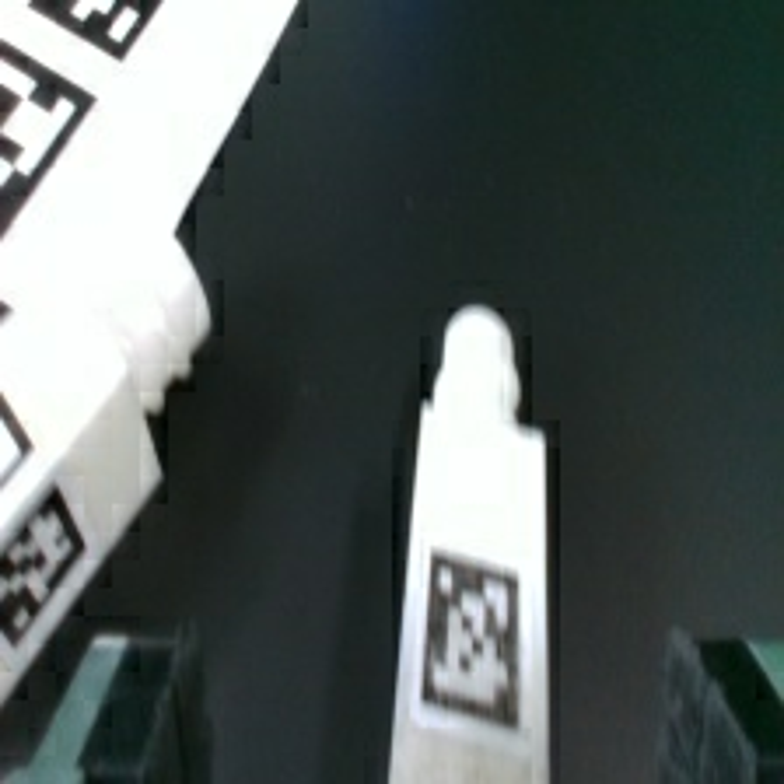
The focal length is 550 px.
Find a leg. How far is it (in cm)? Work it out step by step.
Position in the image: (481, 491)
Endpoints: (411, 544), (544, 544)
Span in the image = 544 − 411 = 133 px
Real span ≈ 3.0 cm
Depth = focal length × real span ÷ span in the image = 550 × 3.0 ÷ 133 = 12.4 cm
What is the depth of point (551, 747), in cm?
14.3
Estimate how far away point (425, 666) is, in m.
0.12
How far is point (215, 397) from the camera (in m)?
0.17
